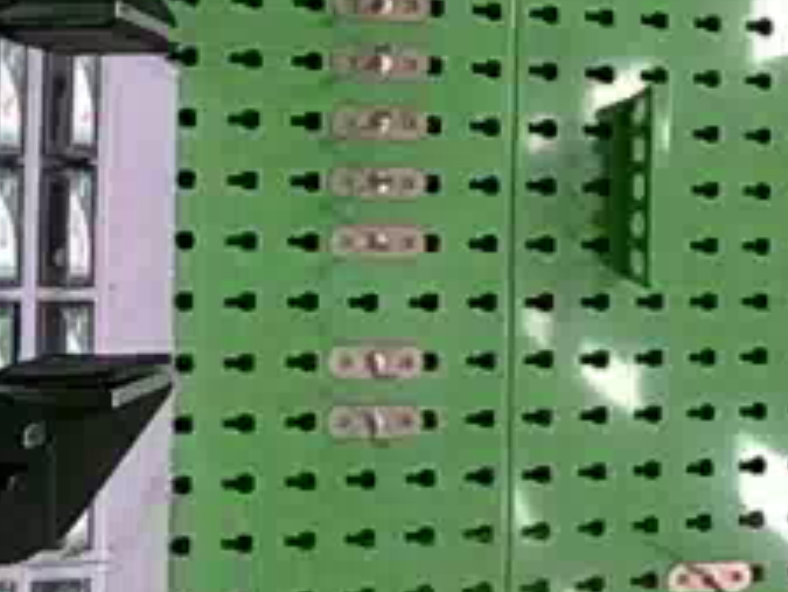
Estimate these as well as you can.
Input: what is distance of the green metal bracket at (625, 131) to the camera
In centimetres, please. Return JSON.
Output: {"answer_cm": 70.1}
